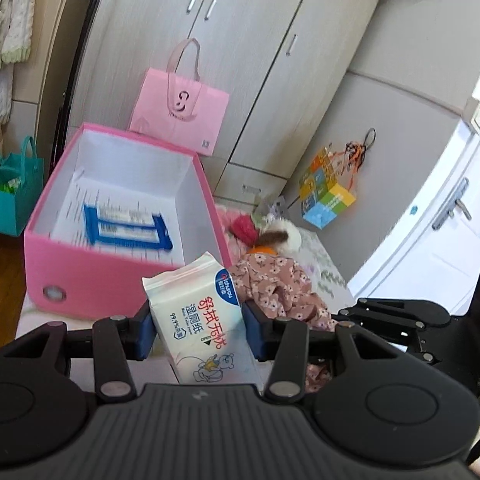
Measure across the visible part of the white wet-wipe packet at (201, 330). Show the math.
Physical size ≈ 3.8 cm
Edges: (163, 342), (242, 318)
Size in the image = √((242 - 163)² + (342 - 318)²) = 83 px
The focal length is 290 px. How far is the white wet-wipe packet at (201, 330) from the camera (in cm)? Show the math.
Depth = focal length × physical size / size in the image = 290 × 3.8 / 83 = 13.3 cm
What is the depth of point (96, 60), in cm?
83.5
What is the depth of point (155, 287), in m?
0.13
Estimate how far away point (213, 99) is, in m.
0.94
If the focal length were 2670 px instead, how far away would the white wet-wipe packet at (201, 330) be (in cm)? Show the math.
Depth = focal length × physical size / size in the image = 2670 × 3.8 / 83 = 122.2 cm
